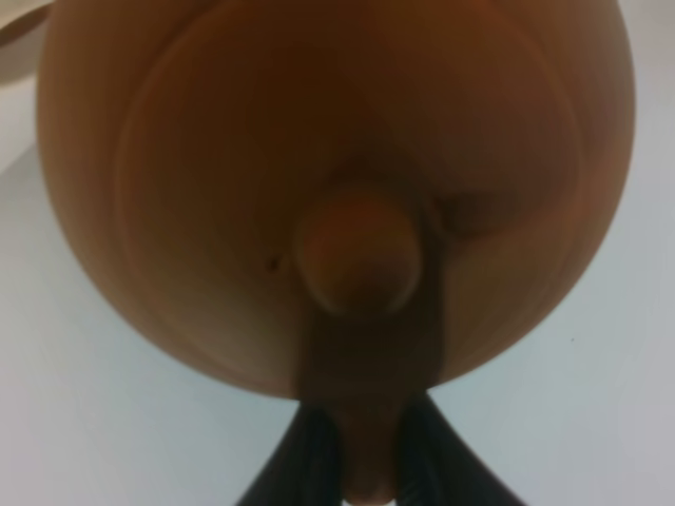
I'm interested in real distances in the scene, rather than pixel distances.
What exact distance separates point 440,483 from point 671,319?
0.747 feet

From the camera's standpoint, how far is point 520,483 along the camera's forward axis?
303 millimetres

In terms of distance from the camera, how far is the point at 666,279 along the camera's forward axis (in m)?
0.267

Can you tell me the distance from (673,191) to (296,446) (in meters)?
0.220

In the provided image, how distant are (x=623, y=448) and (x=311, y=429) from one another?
239 millimetres

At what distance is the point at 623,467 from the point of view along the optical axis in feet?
0.951

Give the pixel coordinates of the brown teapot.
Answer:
[338, 190]

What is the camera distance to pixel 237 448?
288 mm

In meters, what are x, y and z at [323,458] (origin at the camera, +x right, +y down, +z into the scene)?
(-0.002, 0.028, 0.090)

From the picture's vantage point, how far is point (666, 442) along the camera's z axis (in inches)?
11.13

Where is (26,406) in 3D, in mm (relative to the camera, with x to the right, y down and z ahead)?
(-151, 73, 314)

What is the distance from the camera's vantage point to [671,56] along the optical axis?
0.782 ft

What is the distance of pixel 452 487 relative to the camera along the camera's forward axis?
0.268 feet

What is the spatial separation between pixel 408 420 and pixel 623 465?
233 mm

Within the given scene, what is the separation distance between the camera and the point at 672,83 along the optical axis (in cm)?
24.2
